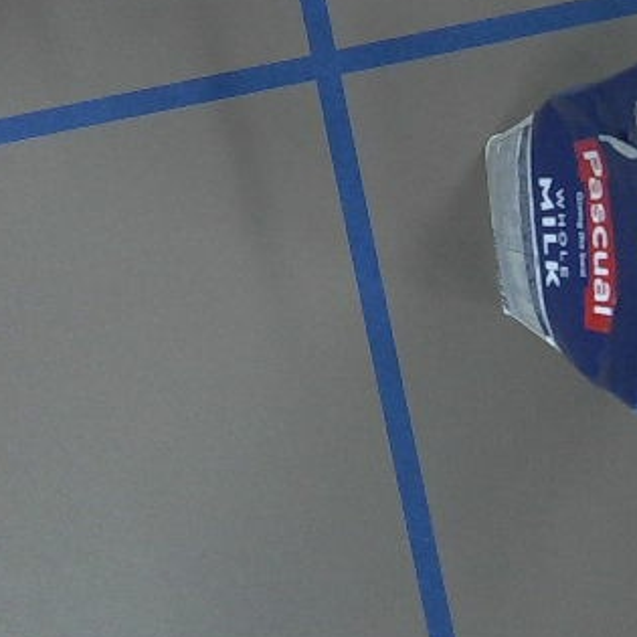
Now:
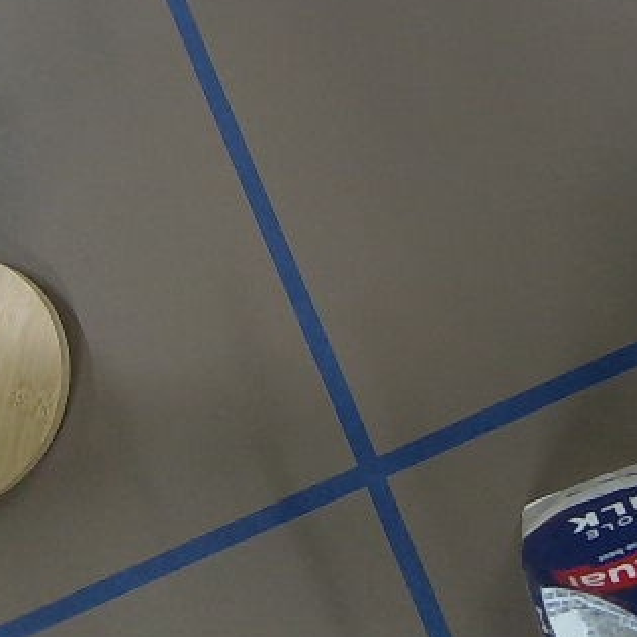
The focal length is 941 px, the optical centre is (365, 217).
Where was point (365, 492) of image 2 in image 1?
[312, 85]
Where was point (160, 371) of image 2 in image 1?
out of view
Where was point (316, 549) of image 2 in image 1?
[243, 137]
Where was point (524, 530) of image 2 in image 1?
[487, 159]
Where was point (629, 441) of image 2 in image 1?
hidden
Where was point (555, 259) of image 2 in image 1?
out of view
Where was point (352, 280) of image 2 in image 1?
out of view
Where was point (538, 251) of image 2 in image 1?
out of view
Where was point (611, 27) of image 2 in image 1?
out of view
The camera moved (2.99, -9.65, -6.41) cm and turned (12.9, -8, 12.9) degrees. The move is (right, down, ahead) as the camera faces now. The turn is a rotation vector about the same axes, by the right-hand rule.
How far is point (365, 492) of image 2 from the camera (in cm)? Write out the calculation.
Same point in image 1: (312, 85)
Lens distortion: small
With the camera's turn undone = (312, 85) rotated by (-12.9, 8, -12.9) degrees = (439, 297)
Disparity in y = 297 − 492 = -195 px
Pixels from centre = 297 − 217 = 80 px
Depth = (focal length × move down − pixels from centre × move ahead) / disparity = (941 × (-9.65) − 80 × (-6.41)) / (-195) = (-9080.65 − (-512.8)) / (-195) = -8567.85 / (-195) = 43.9 cm
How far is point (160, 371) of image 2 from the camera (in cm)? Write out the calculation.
Same point in image 1: out of view, so can't triangulate
Estimated depth ≈ 46.8 cm
